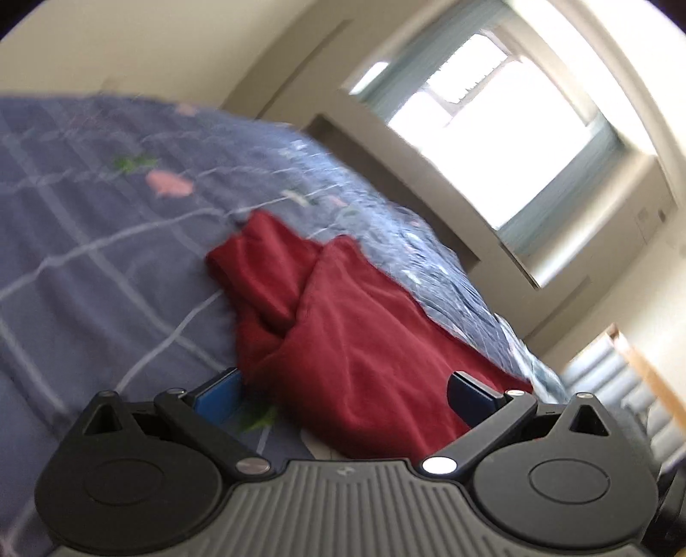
Q1. Could you estimate how far the bedspread seen at 86,239 is from the camera? No need to be exact. Don't guess: give NOT_FOUND if it isn't shown.
A1. ~12 cm

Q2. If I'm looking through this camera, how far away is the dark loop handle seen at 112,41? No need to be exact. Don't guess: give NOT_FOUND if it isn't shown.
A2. NOT_FOUND

